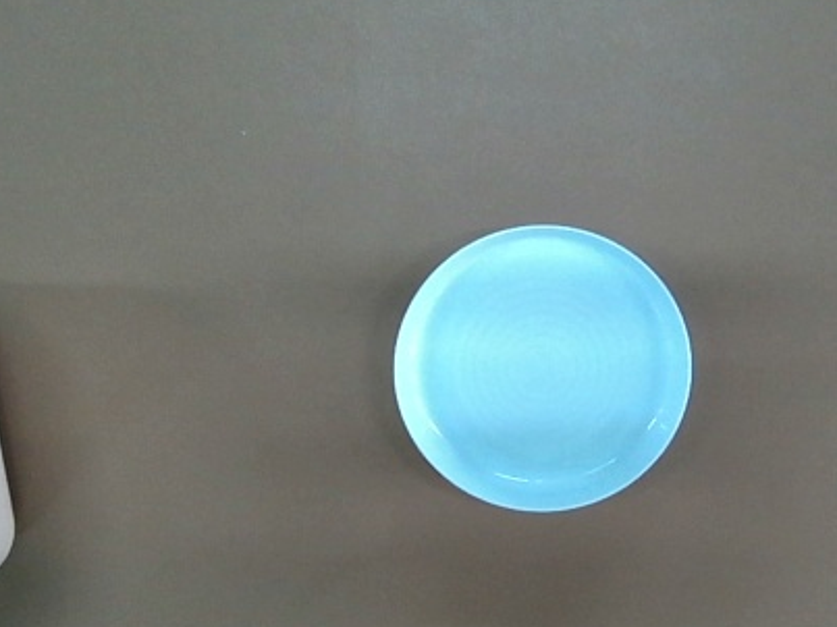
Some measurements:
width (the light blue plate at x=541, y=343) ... 184 mm
